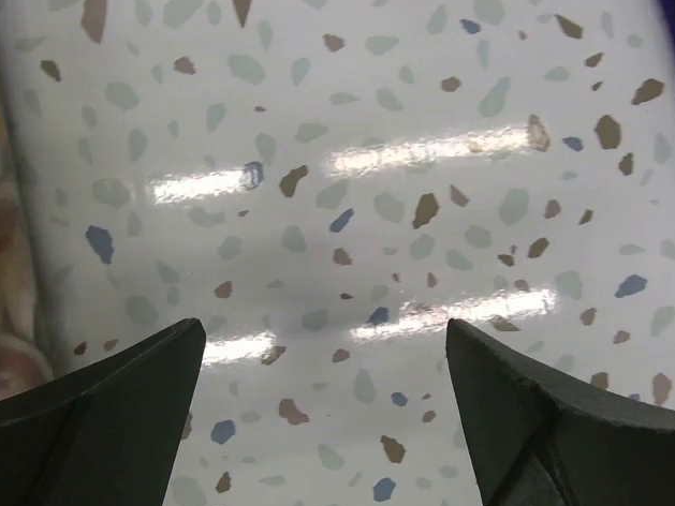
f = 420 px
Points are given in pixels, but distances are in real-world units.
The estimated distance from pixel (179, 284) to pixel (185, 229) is 1.2 in.
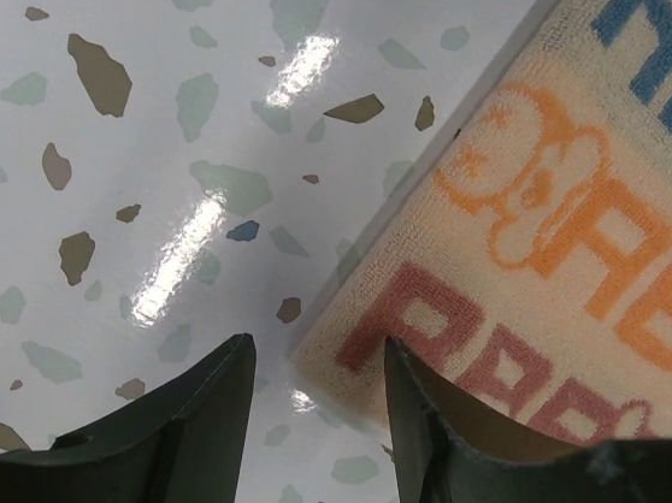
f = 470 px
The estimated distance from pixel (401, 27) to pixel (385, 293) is 3.4 in.
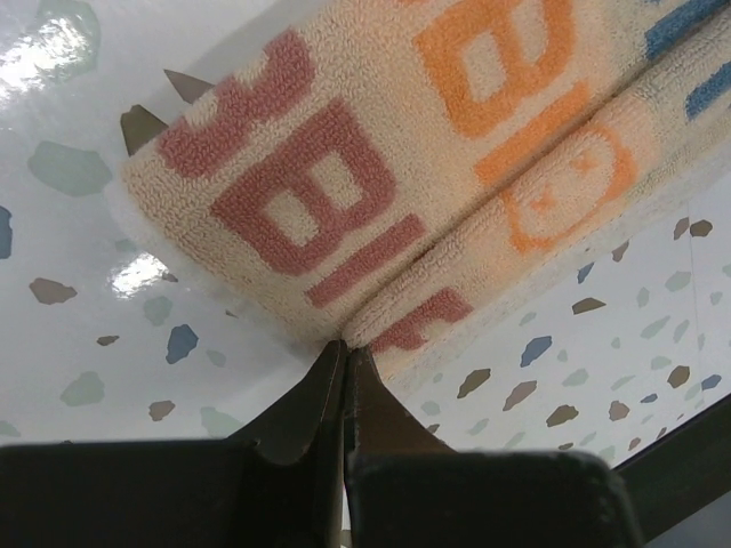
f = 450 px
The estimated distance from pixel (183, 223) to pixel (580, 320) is 6.8 in.
